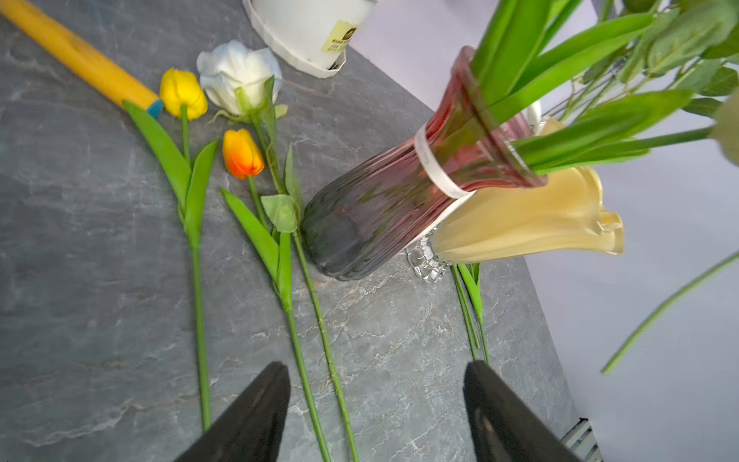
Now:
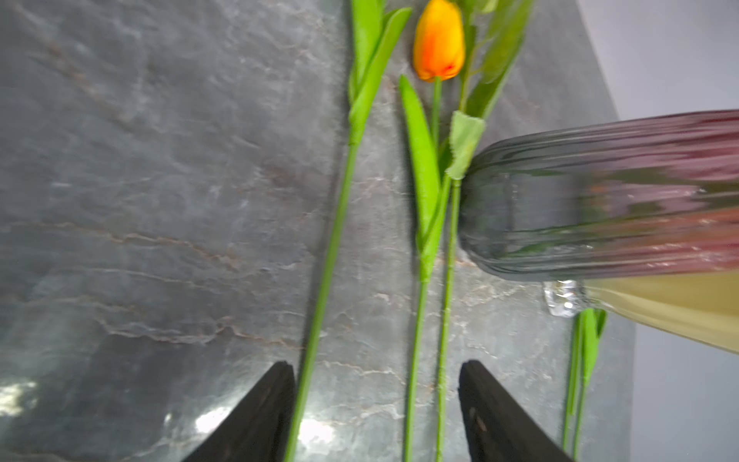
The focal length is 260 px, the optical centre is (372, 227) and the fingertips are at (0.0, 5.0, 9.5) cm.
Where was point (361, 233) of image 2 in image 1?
[225, 300]
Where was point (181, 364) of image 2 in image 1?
[98, 446]
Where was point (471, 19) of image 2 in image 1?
[263, 130]
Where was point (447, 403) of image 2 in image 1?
[346, 386]
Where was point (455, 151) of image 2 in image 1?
[272, 219]
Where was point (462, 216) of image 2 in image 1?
[310, 251]
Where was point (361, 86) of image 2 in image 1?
[185, 210]
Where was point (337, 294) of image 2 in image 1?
[218, 349]
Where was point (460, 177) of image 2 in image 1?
[294, 228]
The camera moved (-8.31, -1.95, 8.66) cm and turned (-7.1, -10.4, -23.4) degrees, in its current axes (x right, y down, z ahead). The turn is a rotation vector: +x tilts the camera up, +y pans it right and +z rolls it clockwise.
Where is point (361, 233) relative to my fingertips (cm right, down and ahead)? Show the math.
Same point in image 1: (225, 300)
Lens distortion: small
With the camera's turn undone = (225, 300) rotated by (7.1, 10.4, 23.4) degrees = (274, 214)
Shift in x = 274 - 361 = -87 px
Pixels from centre = 274 - 372 = -98 px
Depth = (focal length * move right - pixels from centre * move ahead) / shift = (260 * (-8.31) - (-98) * 8.66) / (-87) = (-2160.6 - (-848.68)) / (-87) = -1311.92 / (-87) = 15.1 cm
Right of the camera = (x - centre x) * depth / focal length = (361 - 372) * 15.1 / 260 = -0.6 cm
Down from the camera = (y - centre y) * depth / focal length = (233 - 227) * 15.1 / 260 = 0.3 cm
From the fingertips = (right, down, depth) - fingertips = (-0.6, 0.3, 15.1) - (0.0, 5.0, 9.5) = (-0.6, -4.7, 5.6) cm
Between the fingers? no
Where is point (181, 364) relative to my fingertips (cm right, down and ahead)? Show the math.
Same point in image 1: (98, 446)
Lens distortion: small, but non-square pixels can throw off triangulation
Estimated depth ≈ 10.2 cm
Right of the camera ≈ -7.6 cm
Down from the camera ≈ 5.1 cm
From the fingertips = (right, down, depth) - fingertips = (-7.6, 5.1, 10.2) - (0.0, 5.0, 9.5) = (-7.6, 0.1, 0.7) cm
Between the fingers? no
